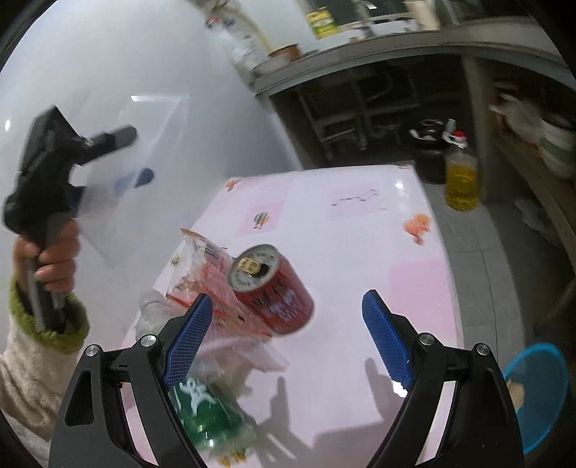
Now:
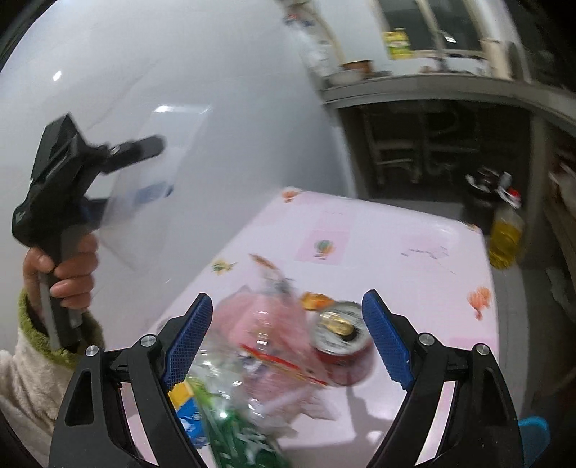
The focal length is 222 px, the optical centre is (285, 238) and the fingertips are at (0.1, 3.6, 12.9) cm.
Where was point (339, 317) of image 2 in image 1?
[250, 259]
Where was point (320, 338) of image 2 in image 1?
[238, 281]
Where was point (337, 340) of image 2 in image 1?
[250, 278]
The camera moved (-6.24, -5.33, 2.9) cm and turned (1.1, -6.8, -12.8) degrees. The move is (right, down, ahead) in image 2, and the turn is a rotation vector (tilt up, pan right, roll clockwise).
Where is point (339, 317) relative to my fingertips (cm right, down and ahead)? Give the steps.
Same point in image 1: (250, 259)
Lens distortion: small
With the camera's turn undone = (250, 259) rotated by (-1.1, 6.8, 12.8) degrees = (272, 258)
Disparity in x = 272 - 339 = -67 px
Pixels from centre = 272 - 285 = -13 px
Depth = (focal length * move right - pixels from centre * move ahead) / disparity = (222 * (-6.24) - (-13) * 2.9) / (-67) = (-1385.28 - (-37.7)) / (-67) = -1347.58 / (-67) = 20.1 cm
Right of the camera: about 5.2 cm
Down from the camera: about 7.7 cm
From the fingertips = (right, down, depth) - fingertips = (5.2, 7.7, 20.1) - (0.1, 3.6, 12.9) = (5.1, 4.1, 7.2) cm
Between the fingers? no
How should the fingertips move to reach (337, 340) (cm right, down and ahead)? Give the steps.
Same point in image 1: (250, 278)
Lens distortion: too large to triangulate
Depth by eye: about 17.5 cm
Right of the camera: about 4.5 cm
Down from the camera: about 8.9 cm
From the fingertips = (right, down, depth) - fingertips = (4.5, 8.9, 17.5) - (0.1, 3.6, 12.9) = (4.4, 5.3, 4.6) cm
Between the fingers? no
